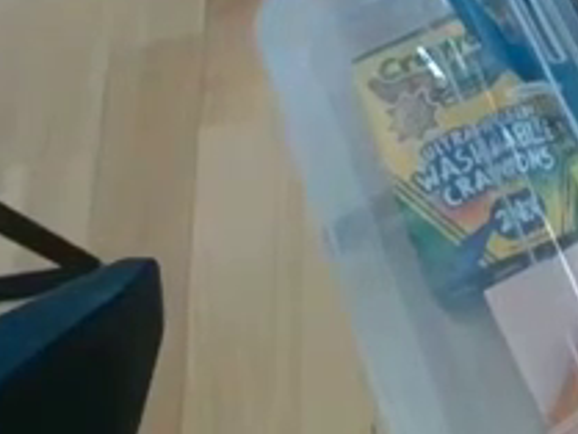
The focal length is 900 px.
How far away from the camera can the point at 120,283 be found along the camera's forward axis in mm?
100

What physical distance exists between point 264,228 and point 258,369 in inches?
2.24

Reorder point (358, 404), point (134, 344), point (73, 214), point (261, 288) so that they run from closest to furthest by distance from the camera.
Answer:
point (134, 344)
point (358, 404)
point (261, 288)
point (73, 214)

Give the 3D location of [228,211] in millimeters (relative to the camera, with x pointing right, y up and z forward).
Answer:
(-24, 3, 376)

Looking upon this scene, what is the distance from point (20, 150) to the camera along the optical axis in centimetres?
42.3

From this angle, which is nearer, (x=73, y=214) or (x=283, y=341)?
(x=283, y=341)

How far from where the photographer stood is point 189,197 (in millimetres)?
384

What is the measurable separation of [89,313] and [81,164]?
0.326 m

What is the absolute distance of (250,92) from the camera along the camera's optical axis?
393 mm

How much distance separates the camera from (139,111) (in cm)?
40.9

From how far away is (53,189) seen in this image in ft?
1.342

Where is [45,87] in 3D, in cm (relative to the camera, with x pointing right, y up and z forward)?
(-11.2, 6.1, 43.2)

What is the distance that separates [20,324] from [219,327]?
0.272m

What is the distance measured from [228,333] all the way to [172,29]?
0.150 m

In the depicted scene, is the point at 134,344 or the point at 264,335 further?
the point at 264,335

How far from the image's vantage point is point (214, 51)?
16.05 inches

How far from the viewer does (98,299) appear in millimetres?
95
